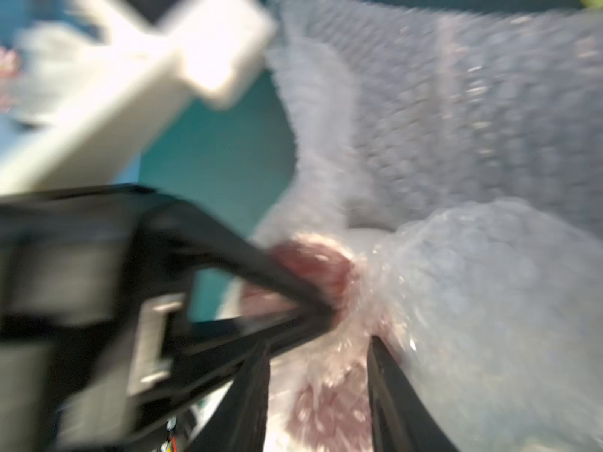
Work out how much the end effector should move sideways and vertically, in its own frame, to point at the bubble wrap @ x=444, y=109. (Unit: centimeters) Right 6.8 centimeters, up 7.6 centimeters
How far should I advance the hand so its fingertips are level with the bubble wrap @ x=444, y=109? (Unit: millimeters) 80 millimeters
